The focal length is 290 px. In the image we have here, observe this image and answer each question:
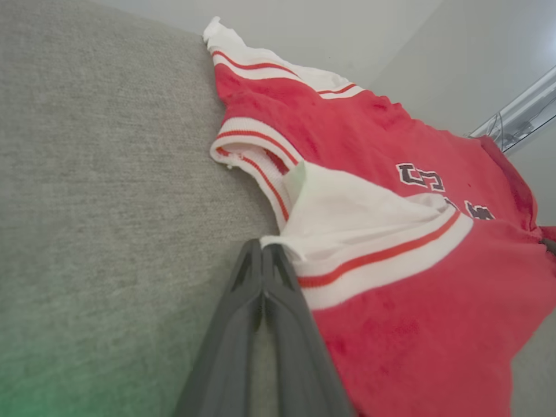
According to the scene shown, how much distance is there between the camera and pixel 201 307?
0.10m

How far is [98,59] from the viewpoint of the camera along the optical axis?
0.15 meters

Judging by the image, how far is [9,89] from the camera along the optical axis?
0.372 ft

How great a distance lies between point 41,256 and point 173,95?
107 mm

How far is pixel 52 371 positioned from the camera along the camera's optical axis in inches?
2.90

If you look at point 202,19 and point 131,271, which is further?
point 202,19

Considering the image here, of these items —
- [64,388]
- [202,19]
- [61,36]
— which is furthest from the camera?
[202,19]

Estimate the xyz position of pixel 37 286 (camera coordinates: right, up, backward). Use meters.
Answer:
(-0.073, -0.024, -0.082)

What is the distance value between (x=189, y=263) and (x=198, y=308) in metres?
0.02

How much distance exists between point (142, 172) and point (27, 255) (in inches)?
1.97

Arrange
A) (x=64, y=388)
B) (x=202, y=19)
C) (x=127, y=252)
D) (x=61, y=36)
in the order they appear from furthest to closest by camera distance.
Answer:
(x=202, y=19)
(x=61, y=36)
(x=127, y=252)
(x=64, y=388)

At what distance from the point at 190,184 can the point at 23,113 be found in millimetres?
75

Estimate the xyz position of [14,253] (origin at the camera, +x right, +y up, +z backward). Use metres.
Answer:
(-0.082, -0.014, -0.083)

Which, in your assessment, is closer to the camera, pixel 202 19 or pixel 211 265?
pixel 211 265

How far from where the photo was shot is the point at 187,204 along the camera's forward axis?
0.391 feet

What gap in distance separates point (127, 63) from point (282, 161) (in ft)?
0.34

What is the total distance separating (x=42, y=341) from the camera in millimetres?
76

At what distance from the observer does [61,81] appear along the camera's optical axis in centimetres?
12.8

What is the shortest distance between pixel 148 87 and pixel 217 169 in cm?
6.4

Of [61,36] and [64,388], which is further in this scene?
[61,36]

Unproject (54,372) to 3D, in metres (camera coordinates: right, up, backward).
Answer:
(-0.061, -0.045, -0.074)

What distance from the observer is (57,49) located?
0.14 meters

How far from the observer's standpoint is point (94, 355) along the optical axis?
0.08 m
